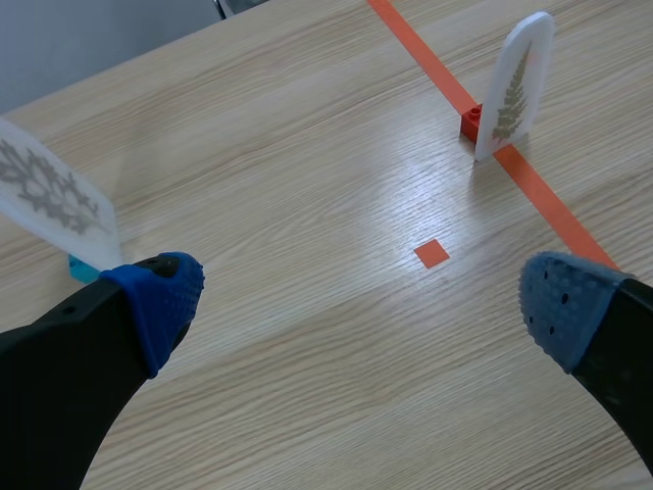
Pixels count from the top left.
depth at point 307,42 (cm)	44
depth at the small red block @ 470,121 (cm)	34
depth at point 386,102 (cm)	38
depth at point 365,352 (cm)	29
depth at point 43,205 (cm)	27
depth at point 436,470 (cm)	25
